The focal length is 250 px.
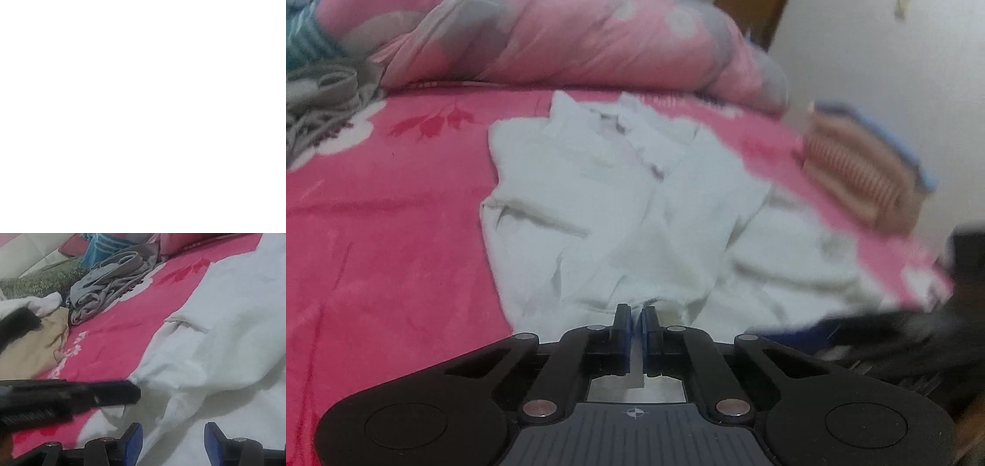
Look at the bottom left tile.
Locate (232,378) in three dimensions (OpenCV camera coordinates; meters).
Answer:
(0.070, 0.022, 0.186)

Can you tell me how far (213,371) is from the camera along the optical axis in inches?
7.24

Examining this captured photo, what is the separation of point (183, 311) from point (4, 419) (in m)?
0.281

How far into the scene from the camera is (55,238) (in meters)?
1.202

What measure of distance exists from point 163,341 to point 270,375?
0.536 ft

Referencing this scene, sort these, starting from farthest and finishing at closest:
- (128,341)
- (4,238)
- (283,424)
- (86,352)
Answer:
(4,238), (86,352), (128,341), (283,424)

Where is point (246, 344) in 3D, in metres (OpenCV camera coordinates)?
(0.087, -0.006, 0.198)

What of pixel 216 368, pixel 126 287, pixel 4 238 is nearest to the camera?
pixel 216 368

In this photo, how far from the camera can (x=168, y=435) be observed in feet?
0.685

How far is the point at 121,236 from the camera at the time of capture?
70.3cm

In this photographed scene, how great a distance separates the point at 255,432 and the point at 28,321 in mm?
583

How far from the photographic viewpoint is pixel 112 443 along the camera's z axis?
0.097m

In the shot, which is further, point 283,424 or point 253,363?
point 253,363

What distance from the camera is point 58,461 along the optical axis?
79 millimetres

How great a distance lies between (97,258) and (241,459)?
81.7 centimetres

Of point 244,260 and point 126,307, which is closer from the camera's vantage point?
point 244,260

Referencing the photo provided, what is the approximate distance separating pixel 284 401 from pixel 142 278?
56.1 cm

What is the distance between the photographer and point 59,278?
950mm

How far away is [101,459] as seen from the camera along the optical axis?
8.0 cm

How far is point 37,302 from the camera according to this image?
2.017ft

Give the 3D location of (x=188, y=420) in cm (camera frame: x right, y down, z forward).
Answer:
(3.9, 6.2, 21.1)

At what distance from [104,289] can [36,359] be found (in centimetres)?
25.0

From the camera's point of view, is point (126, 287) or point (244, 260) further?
point (126, 287)
